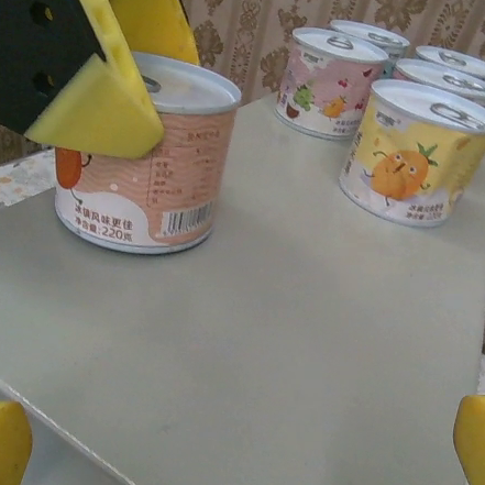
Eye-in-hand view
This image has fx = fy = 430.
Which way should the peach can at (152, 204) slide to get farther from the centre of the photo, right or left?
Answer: left
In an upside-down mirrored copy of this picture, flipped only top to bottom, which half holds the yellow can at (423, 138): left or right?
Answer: right
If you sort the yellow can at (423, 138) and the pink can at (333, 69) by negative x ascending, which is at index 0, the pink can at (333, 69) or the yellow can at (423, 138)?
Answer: the yellow can
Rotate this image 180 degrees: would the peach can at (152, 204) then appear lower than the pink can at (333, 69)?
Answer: no
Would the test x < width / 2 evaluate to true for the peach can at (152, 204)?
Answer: yes
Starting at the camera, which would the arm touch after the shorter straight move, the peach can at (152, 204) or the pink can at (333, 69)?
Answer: the peach can
